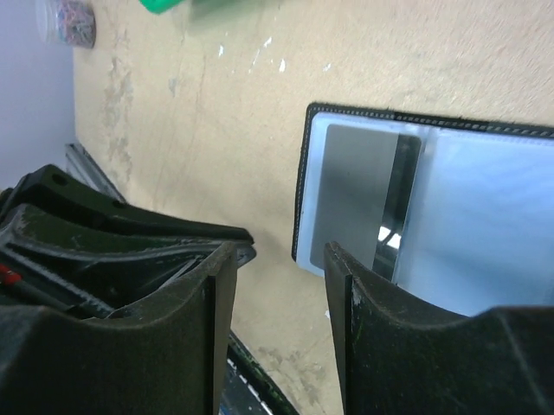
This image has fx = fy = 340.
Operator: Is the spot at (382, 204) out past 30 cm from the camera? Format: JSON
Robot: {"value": false}
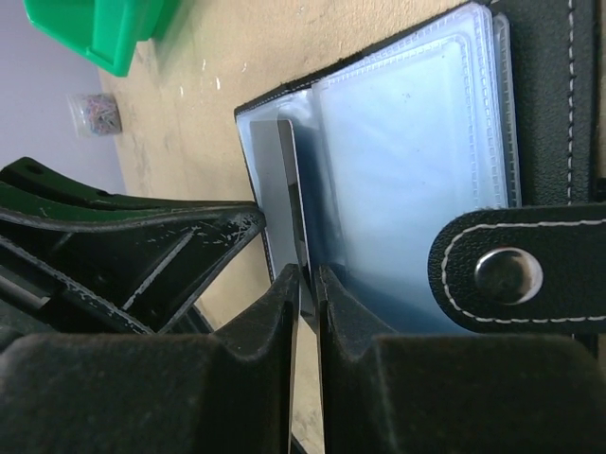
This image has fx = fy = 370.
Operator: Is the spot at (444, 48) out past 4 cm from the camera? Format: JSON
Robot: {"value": true}
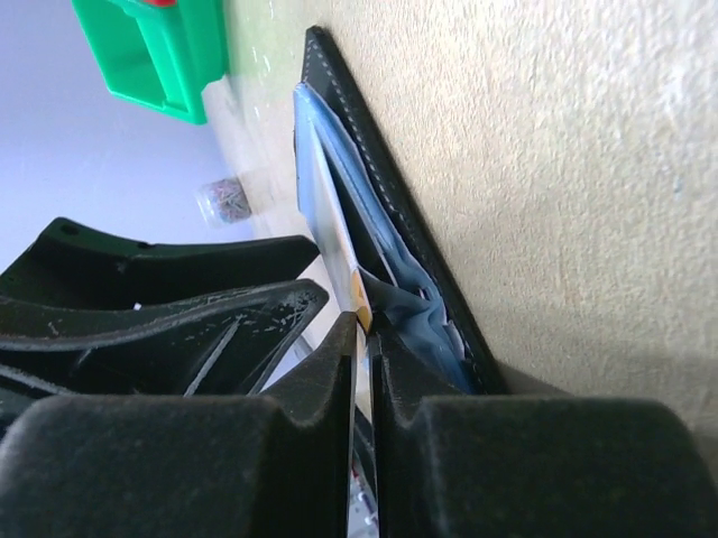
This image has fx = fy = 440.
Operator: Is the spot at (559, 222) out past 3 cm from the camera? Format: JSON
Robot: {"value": true}
